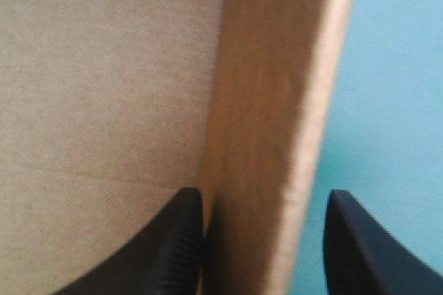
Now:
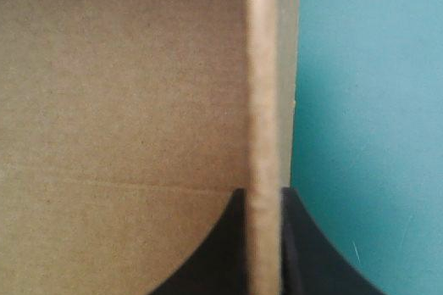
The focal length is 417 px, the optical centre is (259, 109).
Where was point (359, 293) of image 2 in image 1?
on the gripper
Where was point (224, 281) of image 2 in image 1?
on the gripper
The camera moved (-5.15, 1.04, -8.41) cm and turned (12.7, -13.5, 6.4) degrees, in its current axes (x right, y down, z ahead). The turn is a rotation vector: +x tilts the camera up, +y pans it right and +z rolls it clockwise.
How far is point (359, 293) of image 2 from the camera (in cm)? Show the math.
Match in image 1: it moves with the camera, so can't triangulate
Depth ≈ 7.1 cm
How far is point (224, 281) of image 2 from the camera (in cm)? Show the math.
Match in image 1: it moves with the camera, so can't triangulate
Depth ≈ 7.4 cm
